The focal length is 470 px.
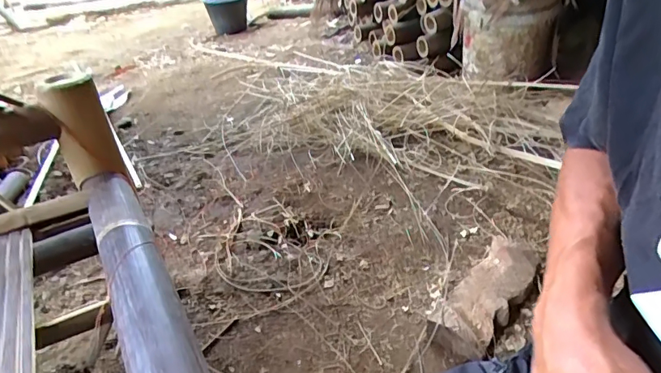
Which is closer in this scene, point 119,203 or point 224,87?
point 119,203

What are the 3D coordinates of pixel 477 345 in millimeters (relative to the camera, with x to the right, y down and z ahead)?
(249, 270, 800)

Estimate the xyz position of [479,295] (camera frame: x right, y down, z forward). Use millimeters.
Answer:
(282, 207, 896)

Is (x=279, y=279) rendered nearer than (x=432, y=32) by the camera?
Yes

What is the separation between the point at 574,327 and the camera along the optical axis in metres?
0.311

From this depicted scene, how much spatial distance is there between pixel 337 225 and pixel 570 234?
82.5 centimetres

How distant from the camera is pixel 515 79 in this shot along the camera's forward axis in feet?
4.821

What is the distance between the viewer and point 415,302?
0.938 m

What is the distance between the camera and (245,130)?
1.592 meters

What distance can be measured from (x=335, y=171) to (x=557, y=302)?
3.498ft

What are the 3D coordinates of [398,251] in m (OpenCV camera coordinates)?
(0.156, 0.148, 1.073)

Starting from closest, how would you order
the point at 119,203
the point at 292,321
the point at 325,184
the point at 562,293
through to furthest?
1. the point at 562,293
2. the point at 119,203
3. the point at 292,321
4. the point at 325,184

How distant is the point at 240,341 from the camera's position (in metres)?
0.878

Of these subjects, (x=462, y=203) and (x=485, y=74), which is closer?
(x=462, y=203)

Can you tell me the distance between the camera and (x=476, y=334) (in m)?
0.832

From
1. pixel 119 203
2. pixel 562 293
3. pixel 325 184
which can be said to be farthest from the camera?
pixel 325 184

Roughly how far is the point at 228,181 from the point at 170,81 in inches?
36.33

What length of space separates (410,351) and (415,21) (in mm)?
1382

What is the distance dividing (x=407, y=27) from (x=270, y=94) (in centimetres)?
60.1

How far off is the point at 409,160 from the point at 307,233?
0.392m

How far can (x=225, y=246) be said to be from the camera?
1097mm

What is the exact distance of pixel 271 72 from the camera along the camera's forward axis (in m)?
2.012

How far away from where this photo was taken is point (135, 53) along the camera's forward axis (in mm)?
2413
